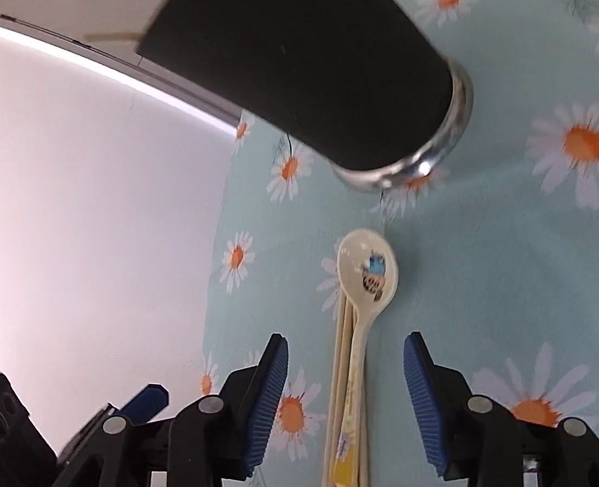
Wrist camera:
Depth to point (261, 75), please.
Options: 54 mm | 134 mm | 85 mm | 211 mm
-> 134 mm
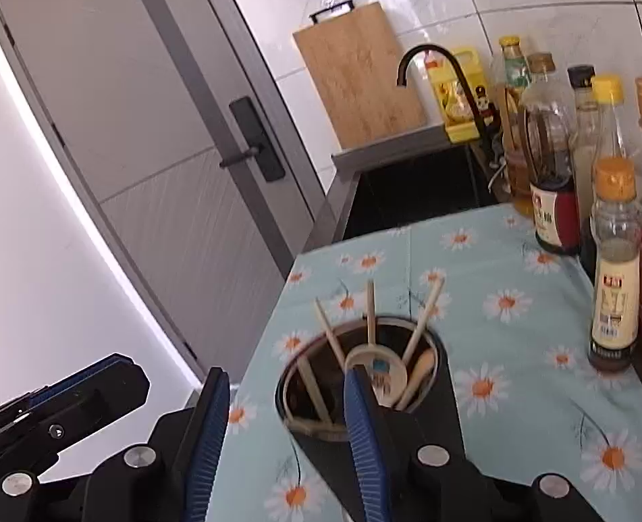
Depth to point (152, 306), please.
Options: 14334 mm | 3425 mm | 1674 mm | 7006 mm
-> 1674 mm
